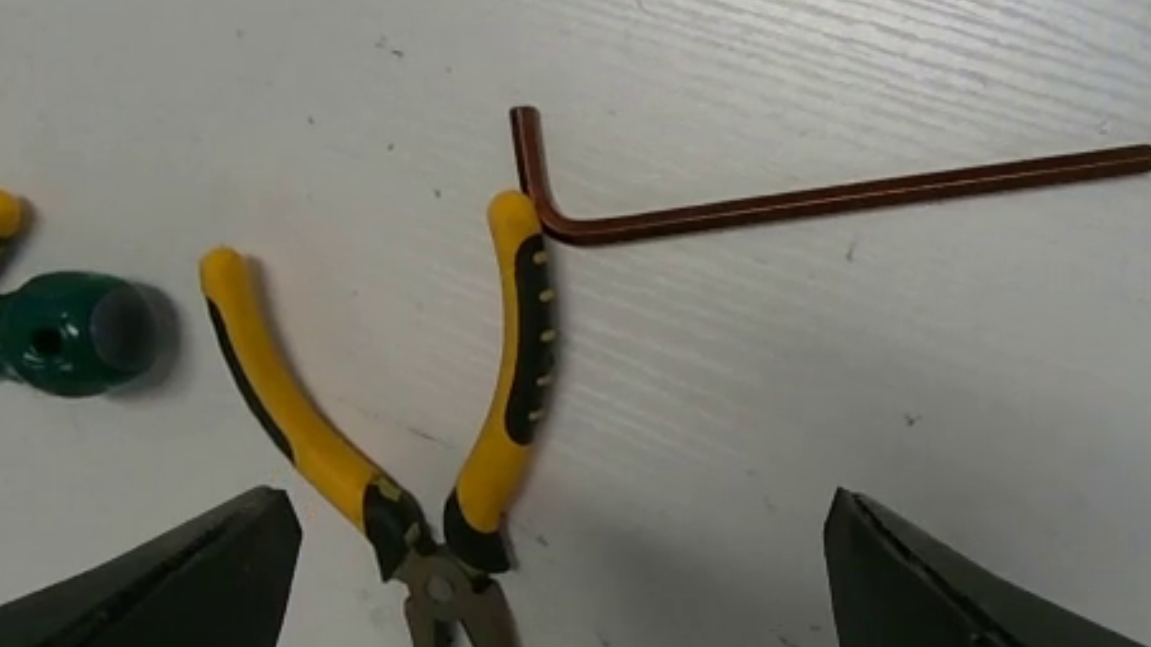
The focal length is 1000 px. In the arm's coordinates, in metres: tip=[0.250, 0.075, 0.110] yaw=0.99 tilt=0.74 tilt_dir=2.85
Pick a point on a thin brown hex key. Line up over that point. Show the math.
Thin brown hex key: at (855, 194)
Going straight down, the gripper lands at: (681, 397)
Gap right in the picture: about 0.040 m
Gap up in the picture: about 0.049 m
Picture right, in the arm's axes = (cos(yaw), sin(yaw)) = (cos(0.99), sin(0.99)) = (0.549, 0.836)
Picture up, in the arm's axes = (-sin(yaw), cos(yaw)) = (-0.836, 0.549)
Move = gap right * picture right + gap up * picture up = 0.040 * (0.549, 0.836) + 0.049 * (-0.836, 0.549) = (-0.019, 0.060) m
New position = tip + move = (0.250, 0.075) + (-0.019, 0.060) = (0.231, 0.135) m
Distance to move = sqrt((-0.019)^2 + 0.060^2) = 0.063 m
Lined up before the move (within 0.02 m)? 0.063 >= 0.02, so no
